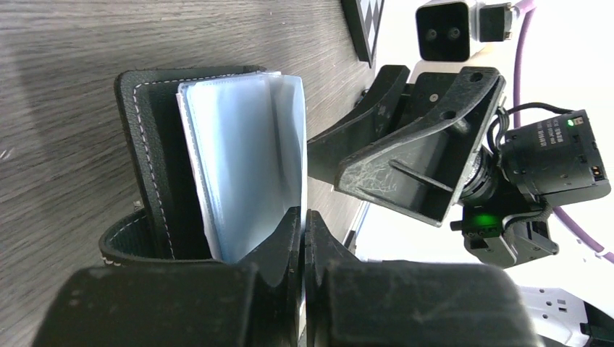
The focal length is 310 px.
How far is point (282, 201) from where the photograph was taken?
143mm

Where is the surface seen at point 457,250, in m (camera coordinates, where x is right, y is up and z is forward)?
(0.383, -0.194, 0.790)

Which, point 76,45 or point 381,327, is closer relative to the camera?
point 381,327

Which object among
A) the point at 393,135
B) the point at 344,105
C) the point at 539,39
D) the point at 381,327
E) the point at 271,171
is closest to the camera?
the point at 381,327

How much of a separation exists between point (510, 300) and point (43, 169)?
133 mm

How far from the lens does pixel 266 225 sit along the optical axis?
137mm

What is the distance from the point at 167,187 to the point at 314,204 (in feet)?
0.939

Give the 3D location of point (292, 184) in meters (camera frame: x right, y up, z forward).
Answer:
(-0.006, -0.005, 0.141)

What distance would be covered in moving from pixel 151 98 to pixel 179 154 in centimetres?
2.1

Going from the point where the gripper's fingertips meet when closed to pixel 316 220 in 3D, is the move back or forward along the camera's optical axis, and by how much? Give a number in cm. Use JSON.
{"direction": "back", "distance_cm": 2.8}

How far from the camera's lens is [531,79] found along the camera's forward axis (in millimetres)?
562

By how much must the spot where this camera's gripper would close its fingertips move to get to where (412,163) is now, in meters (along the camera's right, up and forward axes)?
(0.064, 0.024, 0.030)

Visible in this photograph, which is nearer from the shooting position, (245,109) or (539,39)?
(245,109)

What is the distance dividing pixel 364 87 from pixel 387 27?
151 millimetres

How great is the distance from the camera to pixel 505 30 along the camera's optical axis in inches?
8.47

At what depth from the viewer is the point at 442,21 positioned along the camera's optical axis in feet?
0.739

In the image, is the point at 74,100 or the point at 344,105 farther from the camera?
the point at 344,105

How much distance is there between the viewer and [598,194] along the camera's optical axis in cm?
22.5

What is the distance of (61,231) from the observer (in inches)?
4.46

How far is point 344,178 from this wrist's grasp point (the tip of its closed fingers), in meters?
0.027

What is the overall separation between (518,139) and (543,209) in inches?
2.72

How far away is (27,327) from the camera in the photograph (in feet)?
0.353

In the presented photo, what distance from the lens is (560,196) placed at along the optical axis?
0.797 feet

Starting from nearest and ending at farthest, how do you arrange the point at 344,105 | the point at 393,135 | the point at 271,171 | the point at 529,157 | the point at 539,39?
the point at 271,171, the point at 393,135, the point at 529,157, the point at 344,105, the point at 539,39

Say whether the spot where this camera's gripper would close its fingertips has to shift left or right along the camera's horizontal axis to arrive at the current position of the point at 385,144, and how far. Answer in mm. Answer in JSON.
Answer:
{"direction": "right", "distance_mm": 44}

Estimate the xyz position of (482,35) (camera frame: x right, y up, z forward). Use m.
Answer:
(0.125, 0.098, 0.220)

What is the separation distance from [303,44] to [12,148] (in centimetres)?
23.8
